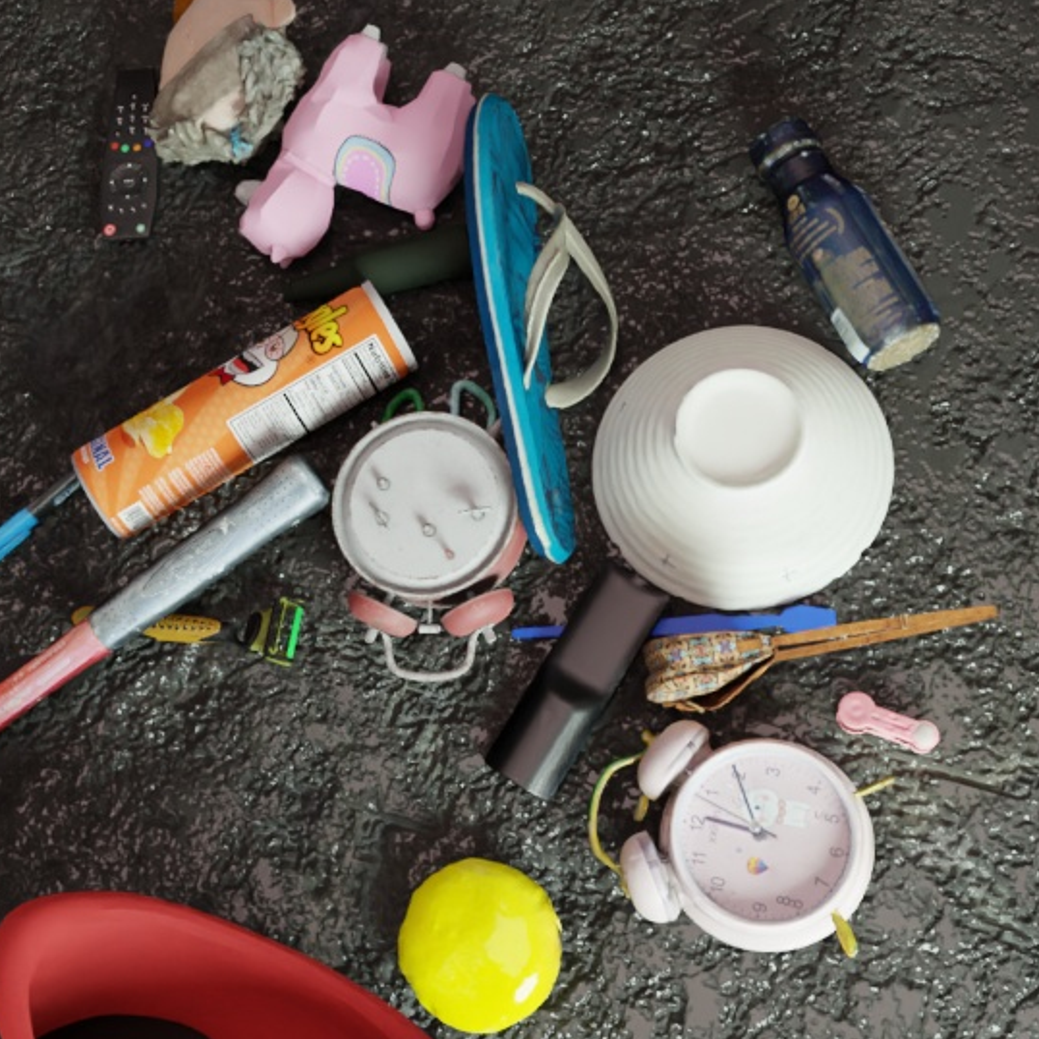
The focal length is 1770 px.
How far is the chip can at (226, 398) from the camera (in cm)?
108.6
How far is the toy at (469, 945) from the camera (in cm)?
98.7
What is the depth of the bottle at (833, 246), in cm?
105.3
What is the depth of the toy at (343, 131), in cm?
111.6
